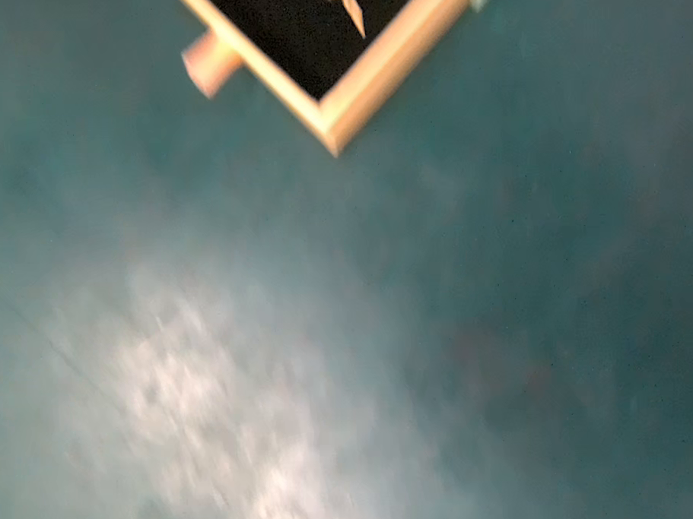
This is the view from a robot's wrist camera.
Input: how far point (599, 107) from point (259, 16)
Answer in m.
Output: Roughly 0.110 metres.
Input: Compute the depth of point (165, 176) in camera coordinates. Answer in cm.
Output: Roughly 18.5 centimetres.
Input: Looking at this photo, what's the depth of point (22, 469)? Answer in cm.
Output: Roughly 18.2 centimetres.
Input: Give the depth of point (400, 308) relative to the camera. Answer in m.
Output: Roughly 0.179 metres.
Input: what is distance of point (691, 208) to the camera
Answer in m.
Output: Roughly 0.177 metres.
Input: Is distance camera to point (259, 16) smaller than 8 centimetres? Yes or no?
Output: No.
